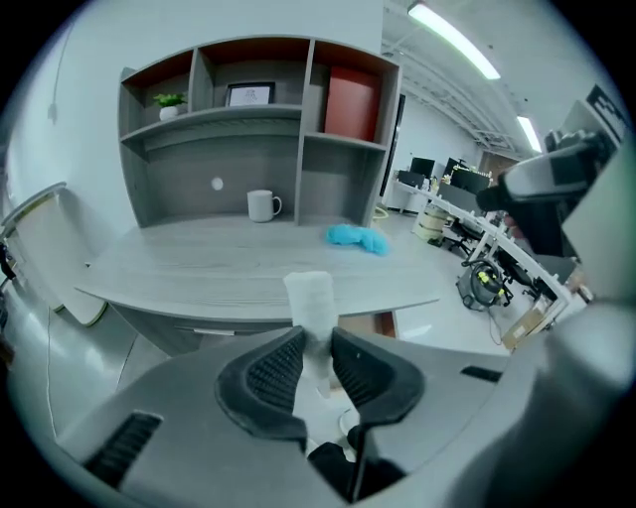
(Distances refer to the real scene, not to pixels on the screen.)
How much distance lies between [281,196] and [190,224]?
1.157ft

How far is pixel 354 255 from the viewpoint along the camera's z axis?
38.5 cm

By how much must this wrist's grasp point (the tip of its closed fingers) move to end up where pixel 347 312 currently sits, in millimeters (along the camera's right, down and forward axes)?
(42, 44, 134)

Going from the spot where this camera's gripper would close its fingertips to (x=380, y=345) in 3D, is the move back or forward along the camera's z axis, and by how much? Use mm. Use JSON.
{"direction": "back", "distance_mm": 34}

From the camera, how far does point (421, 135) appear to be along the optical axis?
2443mm

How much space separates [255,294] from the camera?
0.822 feet

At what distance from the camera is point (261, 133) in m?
0.396

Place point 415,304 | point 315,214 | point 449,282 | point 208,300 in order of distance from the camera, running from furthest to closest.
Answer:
point 449,282 > point 315,214 > point 415,304 > point 208,300

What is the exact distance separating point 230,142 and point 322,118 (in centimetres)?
32.4

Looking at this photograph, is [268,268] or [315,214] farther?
[315,214]

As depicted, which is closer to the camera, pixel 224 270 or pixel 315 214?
pixel 224 270

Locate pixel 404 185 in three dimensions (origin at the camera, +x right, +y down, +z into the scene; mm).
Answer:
(1762, -1424, 2634)

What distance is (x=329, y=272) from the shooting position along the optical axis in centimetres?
32.1

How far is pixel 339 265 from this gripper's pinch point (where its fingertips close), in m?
0.240

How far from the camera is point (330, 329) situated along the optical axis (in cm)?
11.0

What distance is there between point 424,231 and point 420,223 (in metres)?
0.172

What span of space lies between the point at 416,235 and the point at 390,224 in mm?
551

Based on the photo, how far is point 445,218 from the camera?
7.081ft

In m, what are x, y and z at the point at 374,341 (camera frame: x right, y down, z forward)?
(0.035, 0.054, 0.082)

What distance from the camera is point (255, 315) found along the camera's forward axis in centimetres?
21.8

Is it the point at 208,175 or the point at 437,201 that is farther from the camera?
the point at 437,201

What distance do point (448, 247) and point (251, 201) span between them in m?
3.245

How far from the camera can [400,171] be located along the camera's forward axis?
8.961ft

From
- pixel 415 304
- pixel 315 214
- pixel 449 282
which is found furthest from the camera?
pixel 449 282

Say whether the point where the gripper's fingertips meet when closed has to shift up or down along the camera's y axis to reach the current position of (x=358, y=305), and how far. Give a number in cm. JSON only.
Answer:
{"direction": "down", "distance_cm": 3.7}

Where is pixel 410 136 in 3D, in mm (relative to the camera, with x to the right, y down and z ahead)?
(2043, -2619, 2474)

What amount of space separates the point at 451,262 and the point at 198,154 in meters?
2.932
